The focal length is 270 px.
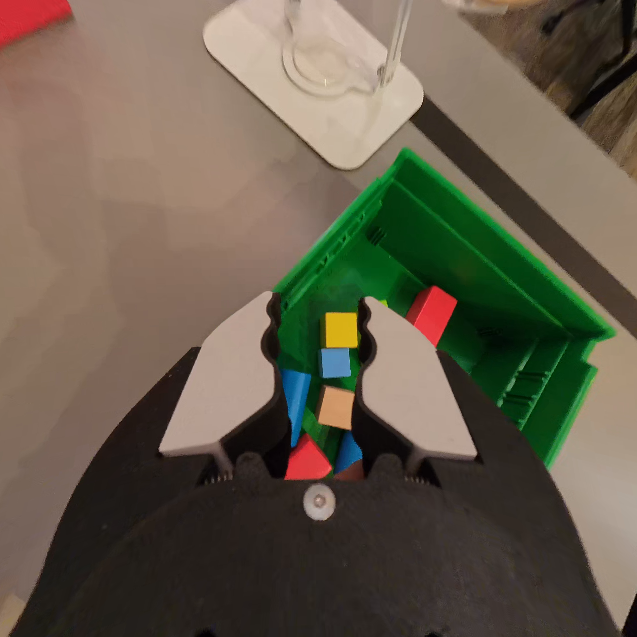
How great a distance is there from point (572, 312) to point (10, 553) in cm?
46.9

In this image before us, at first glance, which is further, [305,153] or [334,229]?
[305,153]

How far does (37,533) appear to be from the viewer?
20.8 centimetres

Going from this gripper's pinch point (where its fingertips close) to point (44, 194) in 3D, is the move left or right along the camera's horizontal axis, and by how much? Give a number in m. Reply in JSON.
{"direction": "left", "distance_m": 0.252}

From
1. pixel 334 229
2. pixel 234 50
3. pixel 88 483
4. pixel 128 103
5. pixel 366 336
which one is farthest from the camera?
pixel 234 50

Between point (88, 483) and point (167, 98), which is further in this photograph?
point (167, 98)

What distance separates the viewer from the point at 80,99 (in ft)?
0.865

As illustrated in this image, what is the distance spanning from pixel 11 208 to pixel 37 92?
0.395ft

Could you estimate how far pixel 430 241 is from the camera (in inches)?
9.51

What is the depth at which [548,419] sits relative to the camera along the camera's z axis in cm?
19.3

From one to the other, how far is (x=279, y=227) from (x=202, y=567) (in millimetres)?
273

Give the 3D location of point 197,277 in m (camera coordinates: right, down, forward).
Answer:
(-0.117, -0.040, 0.258)

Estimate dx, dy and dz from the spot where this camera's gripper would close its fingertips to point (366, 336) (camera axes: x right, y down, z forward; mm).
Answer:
(18, 17, -44)

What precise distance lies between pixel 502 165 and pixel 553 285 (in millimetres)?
222

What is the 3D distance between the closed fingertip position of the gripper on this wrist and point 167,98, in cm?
30.2

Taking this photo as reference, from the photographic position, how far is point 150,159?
0.266m

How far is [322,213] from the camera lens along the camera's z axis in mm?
289

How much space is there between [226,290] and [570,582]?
263mm

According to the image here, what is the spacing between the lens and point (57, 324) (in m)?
0.232

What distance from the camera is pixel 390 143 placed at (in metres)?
0.315

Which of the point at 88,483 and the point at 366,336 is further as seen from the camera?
the point at 366,336

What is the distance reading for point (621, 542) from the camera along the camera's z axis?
0.933ft

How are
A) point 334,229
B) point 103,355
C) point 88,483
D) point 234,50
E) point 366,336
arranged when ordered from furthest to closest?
1. point 234,50
2. point 103,355
3. point 334,229
4. point 366,336
5. point 88,483

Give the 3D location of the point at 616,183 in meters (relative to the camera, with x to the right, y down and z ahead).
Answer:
(0.404, -0.182, 0.363)

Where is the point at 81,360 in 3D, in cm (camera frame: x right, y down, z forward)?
(-20.5, 3.6, 23.1)

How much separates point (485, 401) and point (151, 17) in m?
0.467

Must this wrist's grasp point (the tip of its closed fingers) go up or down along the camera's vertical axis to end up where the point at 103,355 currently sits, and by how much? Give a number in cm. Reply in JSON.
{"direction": "down", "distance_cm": 4.2}
